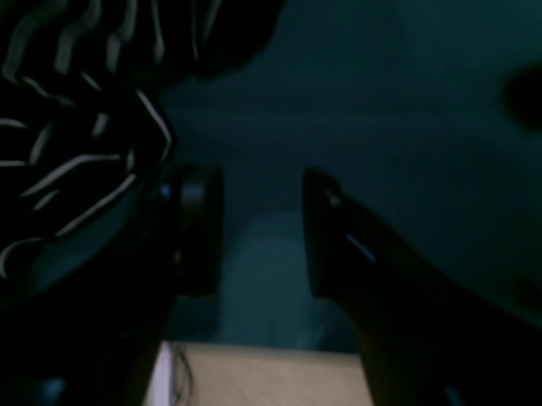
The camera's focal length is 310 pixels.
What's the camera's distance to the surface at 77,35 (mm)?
210 millimeters

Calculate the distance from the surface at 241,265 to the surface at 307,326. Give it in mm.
57 millimeters

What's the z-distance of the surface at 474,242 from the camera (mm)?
207 millimeters

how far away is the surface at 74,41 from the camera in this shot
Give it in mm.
209 millimeters

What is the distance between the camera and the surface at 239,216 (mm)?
206 millimeters

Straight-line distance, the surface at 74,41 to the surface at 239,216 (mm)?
168 millimeters

